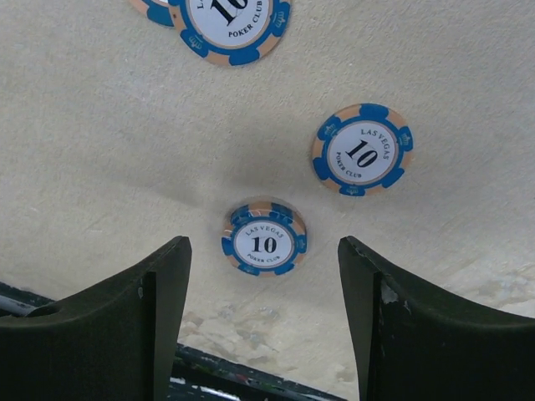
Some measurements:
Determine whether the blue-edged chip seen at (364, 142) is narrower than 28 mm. no
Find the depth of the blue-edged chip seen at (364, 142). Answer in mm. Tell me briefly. About 143 mm.
